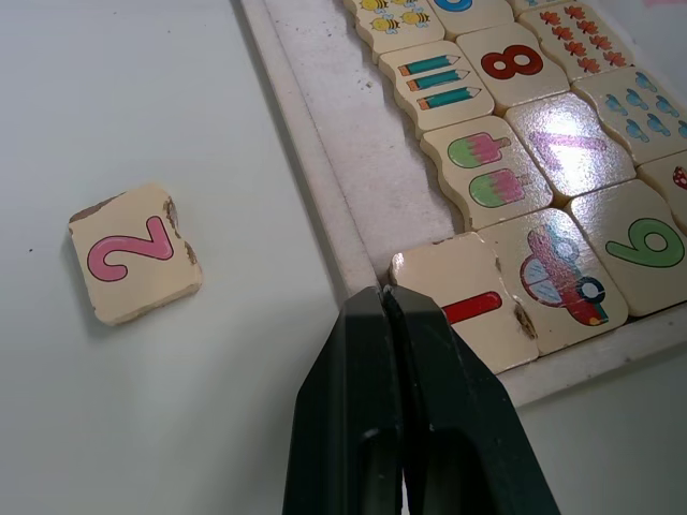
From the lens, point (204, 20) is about 15.3 cm away.
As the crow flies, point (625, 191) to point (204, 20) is 15.2 cm.
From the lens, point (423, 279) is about 10.8 cm away.
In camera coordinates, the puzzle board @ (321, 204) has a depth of 11.8 cm.
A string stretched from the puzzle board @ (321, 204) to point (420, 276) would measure 3.4 cm.
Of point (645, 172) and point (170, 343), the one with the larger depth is point (645, 172).
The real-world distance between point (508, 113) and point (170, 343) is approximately 11.9 cm.
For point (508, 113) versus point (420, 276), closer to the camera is point (420, 276).
